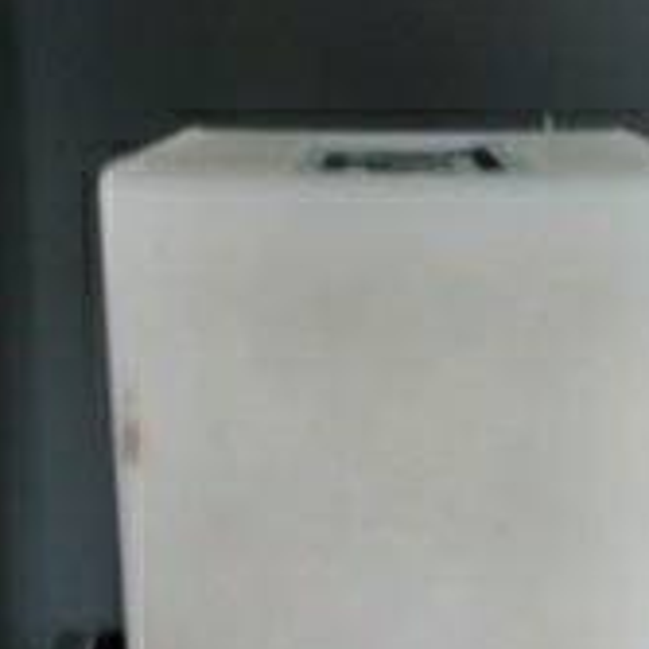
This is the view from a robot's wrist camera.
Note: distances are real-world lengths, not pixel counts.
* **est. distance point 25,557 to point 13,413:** 1 inch
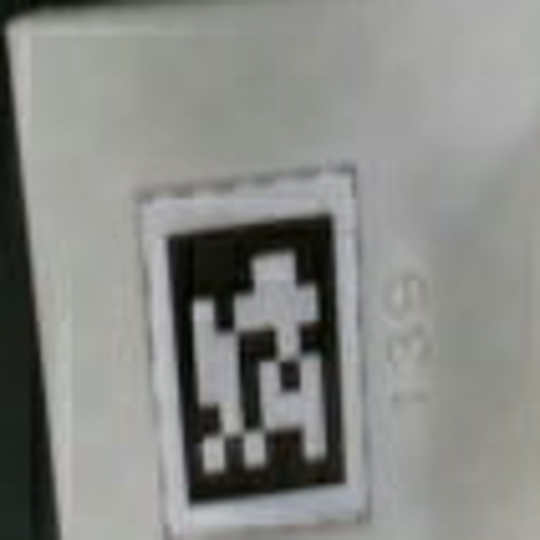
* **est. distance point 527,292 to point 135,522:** 2 inches
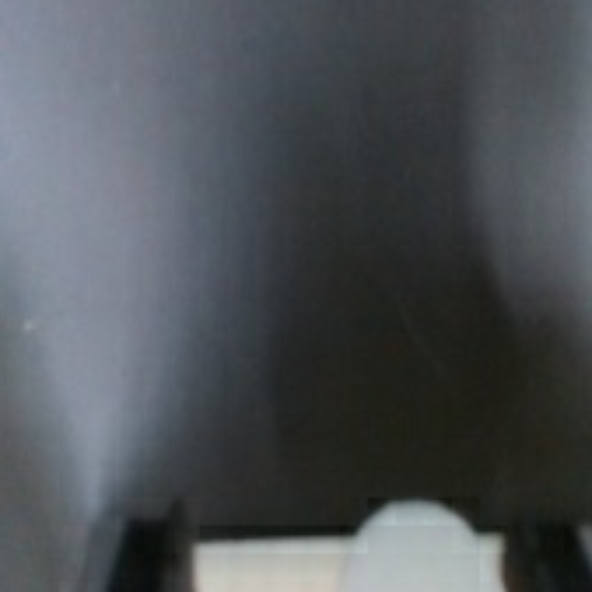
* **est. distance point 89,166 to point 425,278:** 2 inches
